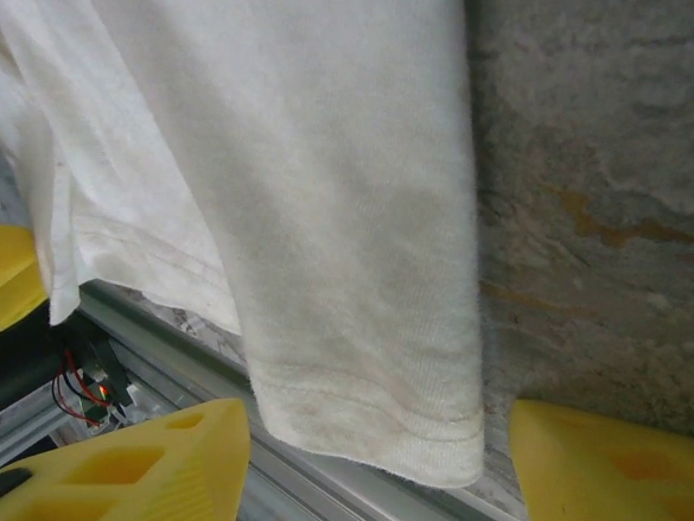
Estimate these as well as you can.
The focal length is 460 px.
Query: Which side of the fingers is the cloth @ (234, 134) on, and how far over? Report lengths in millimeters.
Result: Left 29 millimeters
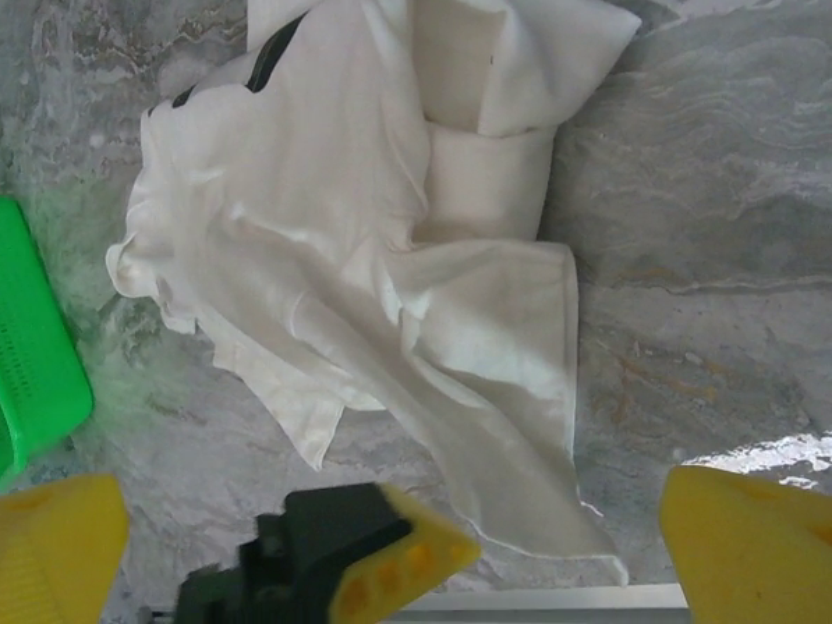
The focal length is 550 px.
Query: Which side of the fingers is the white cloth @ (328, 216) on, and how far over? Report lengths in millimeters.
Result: Left 30 millimeters
